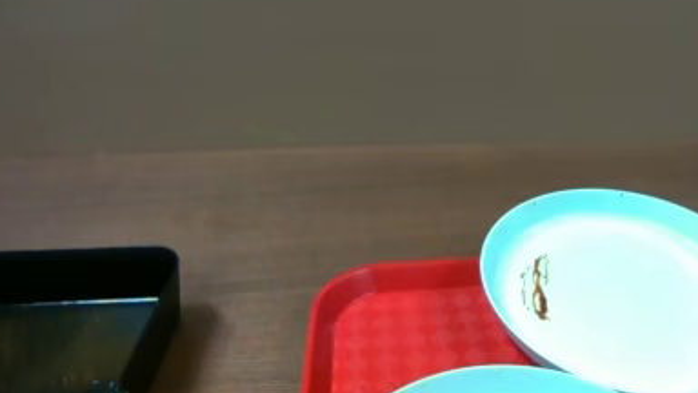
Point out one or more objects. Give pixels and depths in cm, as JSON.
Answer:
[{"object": "tray", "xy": [398, 332], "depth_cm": 35.9}]

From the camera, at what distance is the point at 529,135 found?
0.615m

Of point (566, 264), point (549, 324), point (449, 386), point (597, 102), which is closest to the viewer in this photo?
point (449, 386)

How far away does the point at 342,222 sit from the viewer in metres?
0.485

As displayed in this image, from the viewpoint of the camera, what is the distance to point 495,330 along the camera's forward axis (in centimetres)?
35.3

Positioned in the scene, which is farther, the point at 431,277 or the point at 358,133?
the point at 358,133

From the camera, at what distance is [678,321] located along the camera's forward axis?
334mm

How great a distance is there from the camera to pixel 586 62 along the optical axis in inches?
22.70

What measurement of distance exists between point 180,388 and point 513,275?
0.677ft

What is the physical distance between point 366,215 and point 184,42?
247 millimetres

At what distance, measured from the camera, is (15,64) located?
0.602 metres

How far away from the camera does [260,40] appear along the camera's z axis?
1.902 ft

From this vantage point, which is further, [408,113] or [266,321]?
[408,113]

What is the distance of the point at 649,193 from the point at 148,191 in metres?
0.448

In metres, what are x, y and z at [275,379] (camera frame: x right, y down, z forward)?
(-0.040, 0.103, 0.337)

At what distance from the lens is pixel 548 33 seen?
0.564m

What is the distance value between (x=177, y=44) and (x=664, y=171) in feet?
1.567

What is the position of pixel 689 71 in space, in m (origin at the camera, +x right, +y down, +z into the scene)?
(0.356, -0.131, 0.576)
